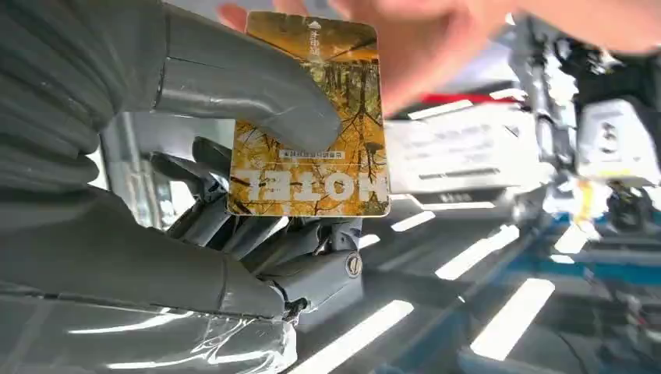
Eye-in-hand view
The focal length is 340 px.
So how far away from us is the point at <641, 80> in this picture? 140.4 centimeters.
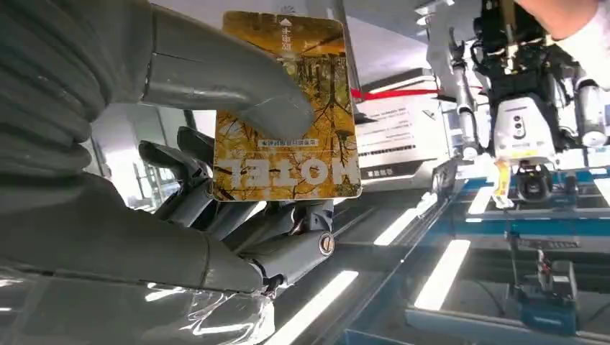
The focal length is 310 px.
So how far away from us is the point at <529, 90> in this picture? 166.8 centimeters.
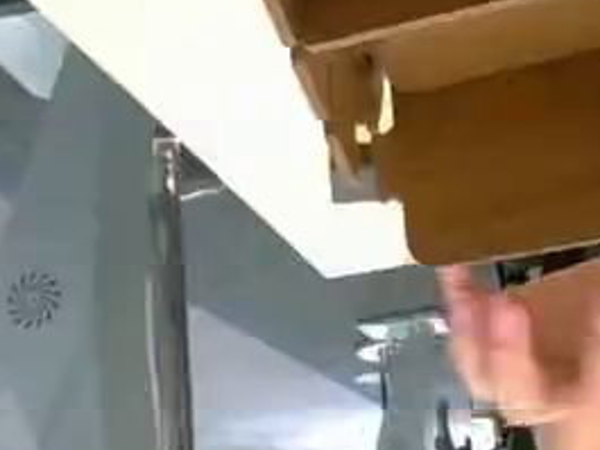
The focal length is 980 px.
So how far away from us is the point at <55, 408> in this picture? 149.7 centimeters.
